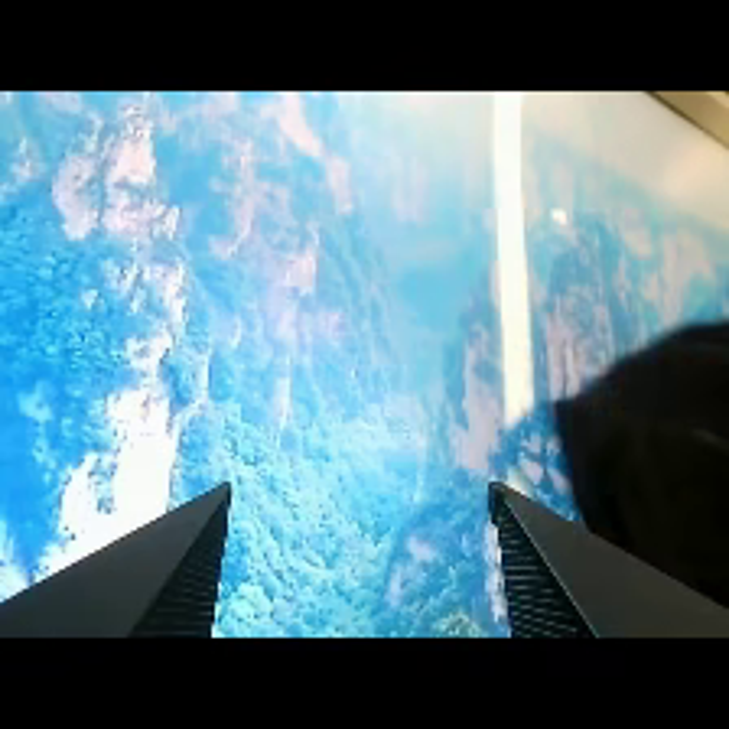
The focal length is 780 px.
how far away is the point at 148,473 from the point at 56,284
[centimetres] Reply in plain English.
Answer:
The distance is about 10.4 centimeters.
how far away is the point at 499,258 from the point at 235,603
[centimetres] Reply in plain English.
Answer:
The distance is about 36.4 centimeters.
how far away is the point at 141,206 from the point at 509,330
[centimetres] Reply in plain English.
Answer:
The distance is about 28.4 centimeters.
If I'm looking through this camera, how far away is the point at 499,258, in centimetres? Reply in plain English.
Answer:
The camera is 61.6 centimeters from the point at 499,258.
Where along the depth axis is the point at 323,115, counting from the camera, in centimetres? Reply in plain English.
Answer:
The point at 323,115 sits about 56.9 centimeters away.
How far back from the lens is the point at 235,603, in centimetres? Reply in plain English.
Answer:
Looks like 36.8 centimeters.
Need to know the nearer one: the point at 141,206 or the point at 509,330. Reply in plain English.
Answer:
Going with the point at 141,206.
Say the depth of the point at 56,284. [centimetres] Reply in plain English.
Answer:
38.4 centimeters, roughly.
